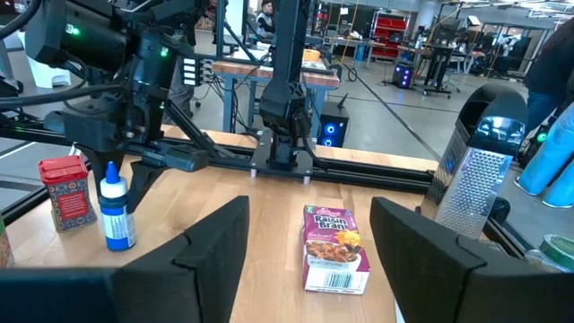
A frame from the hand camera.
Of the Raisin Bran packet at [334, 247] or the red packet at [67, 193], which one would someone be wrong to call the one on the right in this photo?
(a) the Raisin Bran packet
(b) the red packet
(b)
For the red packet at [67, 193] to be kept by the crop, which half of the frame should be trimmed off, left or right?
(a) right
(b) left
(a)
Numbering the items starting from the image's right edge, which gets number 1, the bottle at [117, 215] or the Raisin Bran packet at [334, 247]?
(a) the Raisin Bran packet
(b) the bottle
(a)
